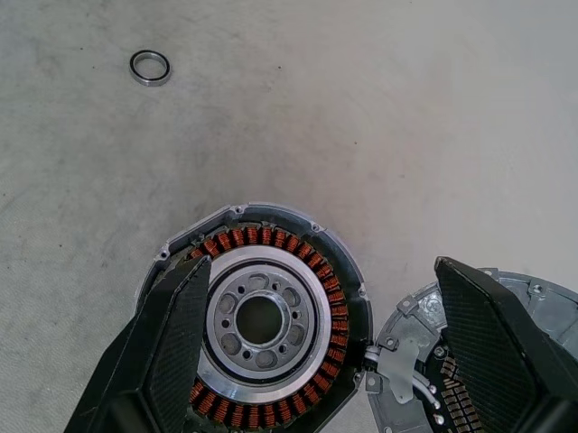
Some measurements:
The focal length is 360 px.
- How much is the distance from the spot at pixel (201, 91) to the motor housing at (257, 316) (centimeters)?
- 12.2 cm
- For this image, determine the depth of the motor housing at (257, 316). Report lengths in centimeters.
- 12.5 cm
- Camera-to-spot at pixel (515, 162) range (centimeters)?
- 23.4 cm
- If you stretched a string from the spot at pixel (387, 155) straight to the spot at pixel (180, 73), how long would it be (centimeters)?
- 12.3 cm
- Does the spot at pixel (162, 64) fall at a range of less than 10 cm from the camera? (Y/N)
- N
